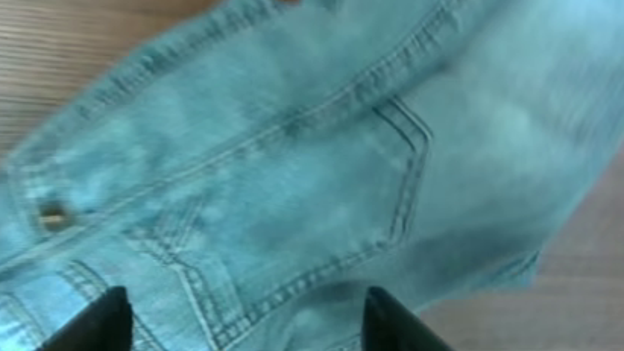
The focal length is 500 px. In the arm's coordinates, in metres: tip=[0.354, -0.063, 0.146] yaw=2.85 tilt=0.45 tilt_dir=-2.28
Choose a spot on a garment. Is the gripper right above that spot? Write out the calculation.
Garment: pixel (349, 140)
Where the gripper would land: (191, 192)
Gap right in the image: about 0.083 m
Gap up in the image: about 0.025 m
Image right, in the arm's axes = (cos(yaw), sin(yaw)) = (cos(2.85), sin(2.85)) = (-0.958, 0.287)
Image up, in the arm's axes = (-sin(yaw), cos(yaw)) = (-0.287, -0.958)
Move = gap right * image right + gap up * image up = 0.083 * (-0.958, 0.287) + 0.025 * (-0.287, -0.958) = (-0.087, 0.000) m
New position = tip + move = (0.354, -0.063) + (-0.087, 0.000) = (0.267, -0.063) m
Length of the move = sqrt((-0.087)^2 + 0.000^2) = 0.087 m
Lined up (within 0.02 m)? 0.087 >= 0.02, so no
